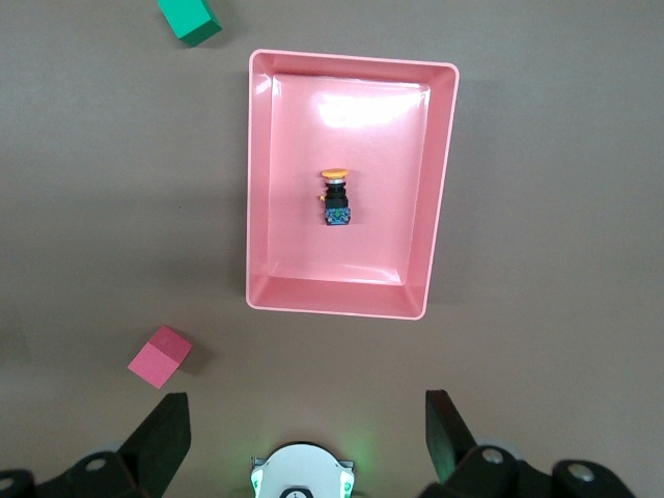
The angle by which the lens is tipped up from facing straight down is 16°.
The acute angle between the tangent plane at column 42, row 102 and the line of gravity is 90°.
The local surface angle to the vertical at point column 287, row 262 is 90°.
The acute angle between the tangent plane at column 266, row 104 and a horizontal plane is 84°.
